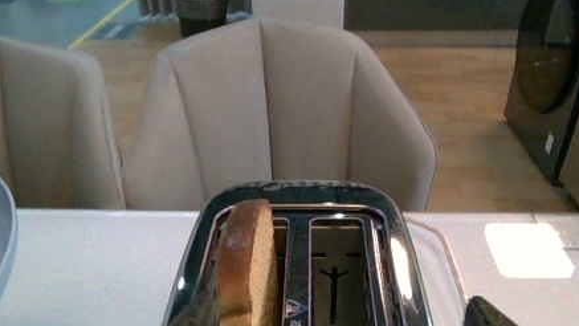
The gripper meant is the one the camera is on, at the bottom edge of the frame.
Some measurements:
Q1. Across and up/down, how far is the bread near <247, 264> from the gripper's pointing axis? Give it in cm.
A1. Left 3.3 cm, down 9.7 cm.

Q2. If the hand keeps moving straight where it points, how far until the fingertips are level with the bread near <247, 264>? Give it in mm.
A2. 141 mm.

